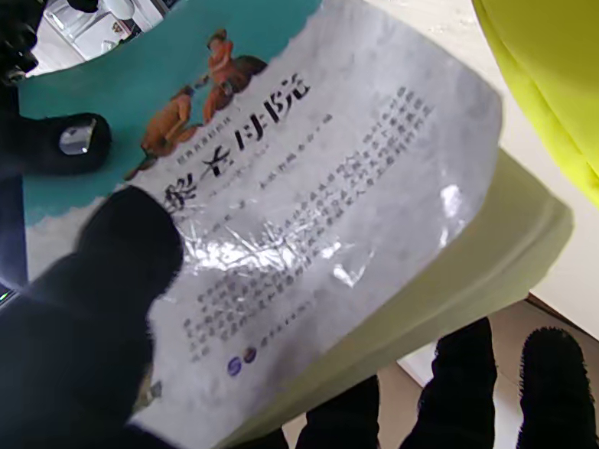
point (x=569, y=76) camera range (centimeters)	13
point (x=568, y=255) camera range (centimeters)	36
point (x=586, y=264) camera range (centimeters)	34
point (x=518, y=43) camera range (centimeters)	14
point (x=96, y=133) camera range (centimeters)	18
